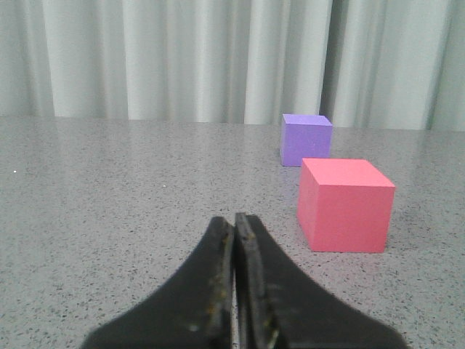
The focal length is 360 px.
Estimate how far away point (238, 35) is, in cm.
68.1
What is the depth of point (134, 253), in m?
0.280
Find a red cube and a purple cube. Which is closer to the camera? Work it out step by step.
Red cube: at (345, 206), depth ~ 27.7 cm
Purple cube: at (305, 140), depth ~ 46.8 cm
Comparison: 27.7 < 46.8
Answer: red cube
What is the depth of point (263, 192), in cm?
39.5
